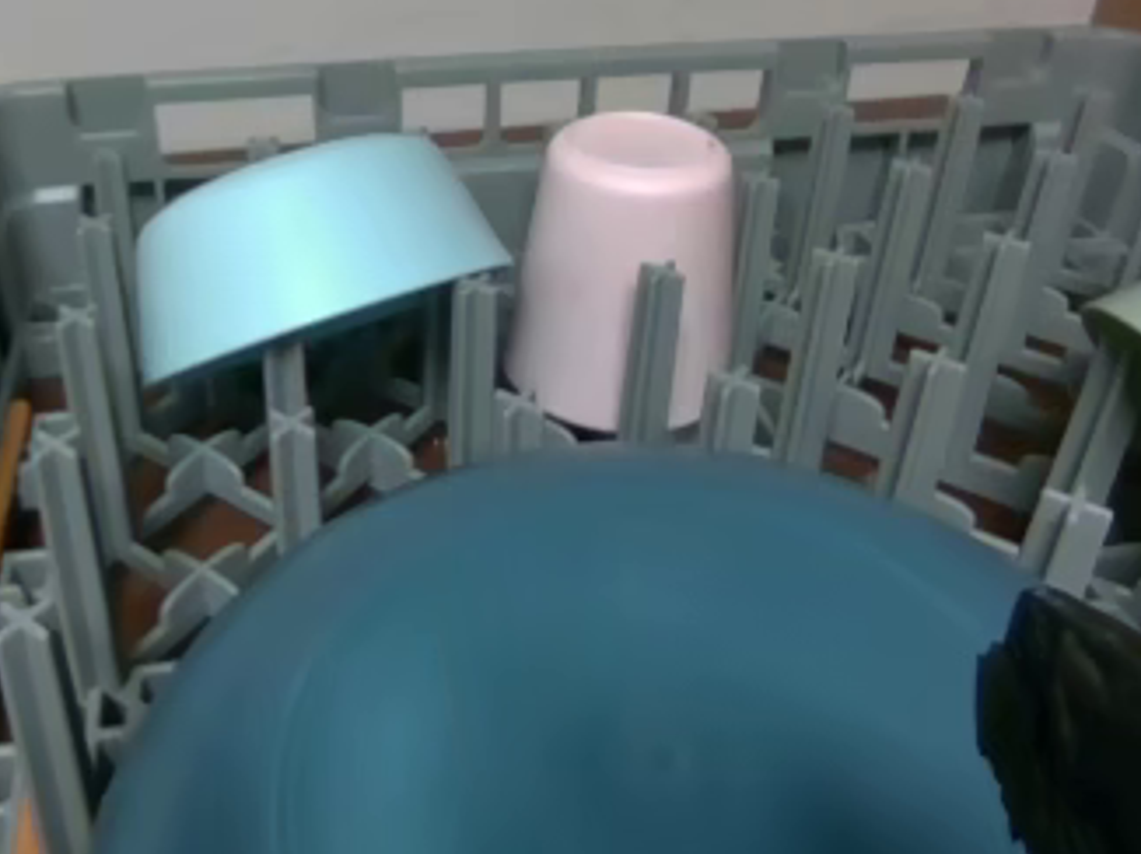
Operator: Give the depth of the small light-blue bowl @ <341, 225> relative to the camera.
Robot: Maybe 12.0 in.
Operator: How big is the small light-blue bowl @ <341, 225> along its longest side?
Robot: Estimated 3.8 in.
